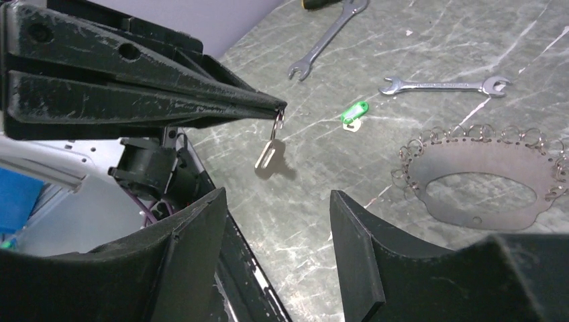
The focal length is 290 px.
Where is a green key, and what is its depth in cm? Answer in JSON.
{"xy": [356, 111], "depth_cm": 46.6}
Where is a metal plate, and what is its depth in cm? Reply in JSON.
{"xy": [512, 161], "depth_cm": 35.1}
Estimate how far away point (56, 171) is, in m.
0.65
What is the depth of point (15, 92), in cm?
12.2
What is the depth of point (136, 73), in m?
0.14
